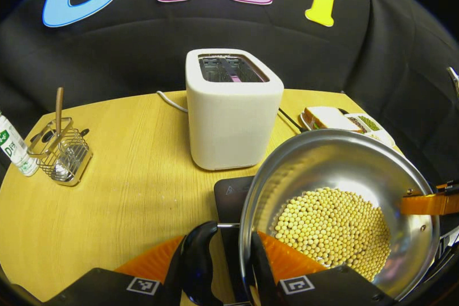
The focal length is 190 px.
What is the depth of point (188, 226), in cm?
24.6
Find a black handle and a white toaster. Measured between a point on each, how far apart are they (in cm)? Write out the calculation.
Black handle: at (195, 260), depth: about 10.1 cm
White toaster: at (234, 85), depth: about 19.2 cm
Gap across the image: about 16.8 cm
Depth gap = 19.2 - 10.1 = 9.1 cm
Total distance = sqrt(gap across the image^2 + depth gap^2) = sqrt(16.8^2 + 9.1^2) = 19.1 cm
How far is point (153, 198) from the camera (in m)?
0.27
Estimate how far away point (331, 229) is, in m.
0.17
